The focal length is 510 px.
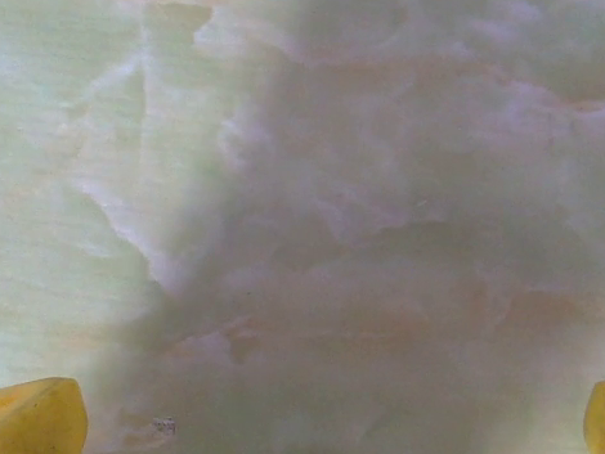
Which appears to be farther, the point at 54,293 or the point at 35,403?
the point at 54,293

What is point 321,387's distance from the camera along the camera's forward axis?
108 millimetres

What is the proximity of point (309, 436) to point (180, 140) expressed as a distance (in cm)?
7.0

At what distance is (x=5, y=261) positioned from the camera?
0.372 ft

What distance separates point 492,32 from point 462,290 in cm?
5.8

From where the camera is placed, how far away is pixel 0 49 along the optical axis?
4.58 inches

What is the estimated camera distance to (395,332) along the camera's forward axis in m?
0.11

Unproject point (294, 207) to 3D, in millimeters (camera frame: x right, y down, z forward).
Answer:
(-2, -4, 110)

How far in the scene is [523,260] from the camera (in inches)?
4.21

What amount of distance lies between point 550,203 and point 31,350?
117 millimetres

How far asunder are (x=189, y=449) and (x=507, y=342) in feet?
0.23

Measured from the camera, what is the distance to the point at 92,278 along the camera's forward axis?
0.11 m

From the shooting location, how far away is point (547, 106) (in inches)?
4.27

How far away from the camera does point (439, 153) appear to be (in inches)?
4.30

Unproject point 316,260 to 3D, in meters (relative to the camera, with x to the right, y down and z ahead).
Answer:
(0.003, 0.007, 0.109)

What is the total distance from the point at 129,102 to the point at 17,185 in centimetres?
3.1

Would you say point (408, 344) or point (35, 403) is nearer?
point (35, 403)

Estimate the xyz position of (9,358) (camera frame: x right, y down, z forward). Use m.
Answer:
(-0.063, 0.028, 0.112)

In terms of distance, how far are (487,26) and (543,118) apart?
2.4 centimetres

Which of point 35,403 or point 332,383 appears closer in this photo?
point 35,403

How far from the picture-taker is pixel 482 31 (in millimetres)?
110
